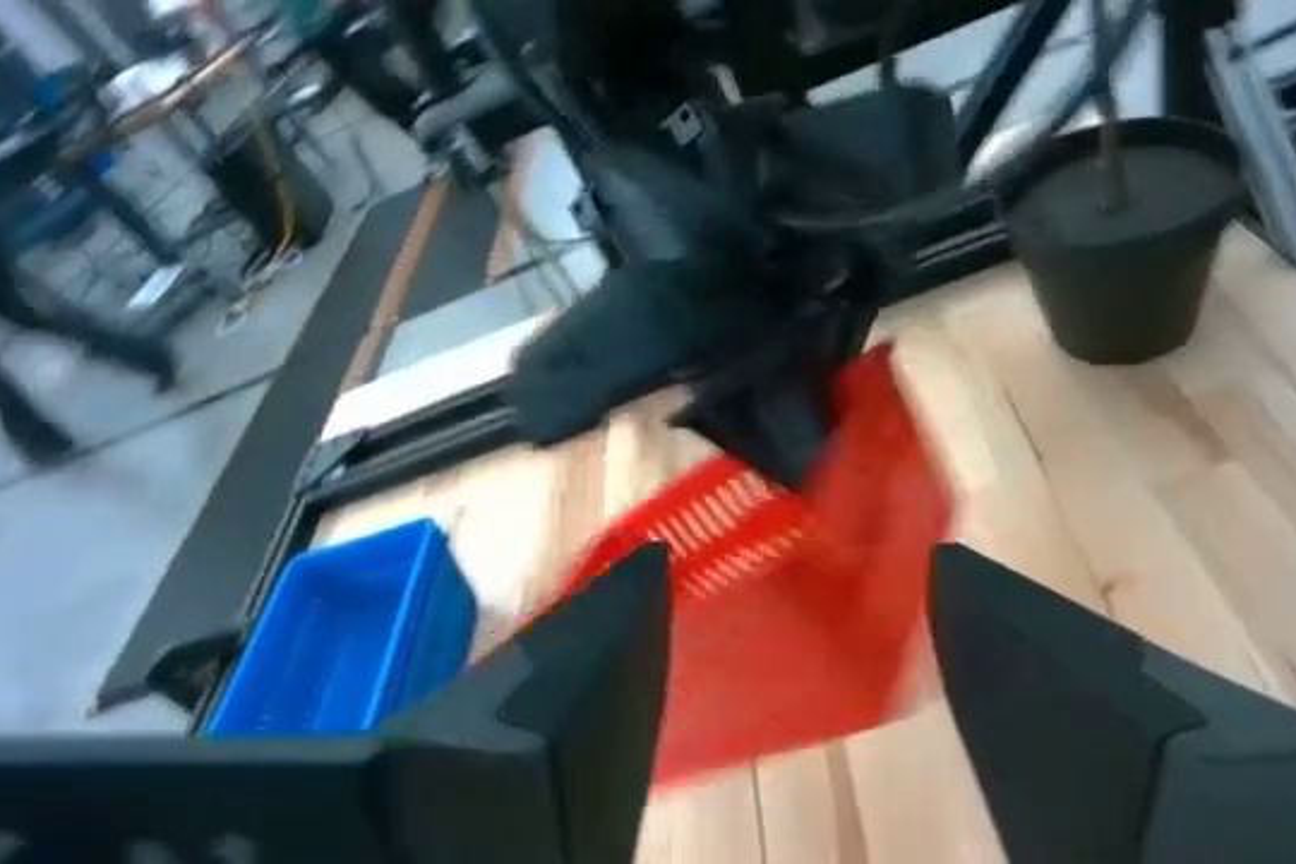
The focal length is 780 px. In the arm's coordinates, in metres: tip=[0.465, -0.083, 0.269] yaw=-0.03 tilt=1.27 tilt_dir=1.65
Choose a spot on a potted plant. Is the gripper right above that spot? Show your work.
Potted plant: at (1136, 229)
Going straight down, the gripper lands: below the image
Gap right in the image ≈ 0.155 m
Gap up in the image ≈ 0.296 m
Image right, in the arm's axes = (cos(yaw), sin(yaw)) = (cos(-0.03), sin(-0.03)) = (1.000, -0.030)
Image up, in the arm's axes = (-sin(yaw), cos(yaw)) = (0.030, 1.000)
Move = gap right × image right + gap up × image up = 0.155 × (1.000, -0.030) + 0.296 × (0.030, 1.000) = (0.164, 0.291) m
New position = tip + move = (0.465, -0.083) + (0.164, 0.291) = (0.629, 0.208) m
Distance to move = √(0.164² + 0.291²) = 0.334 m
Lined up (within 0.02 m)? 0.334 ≥ 0.02, so no
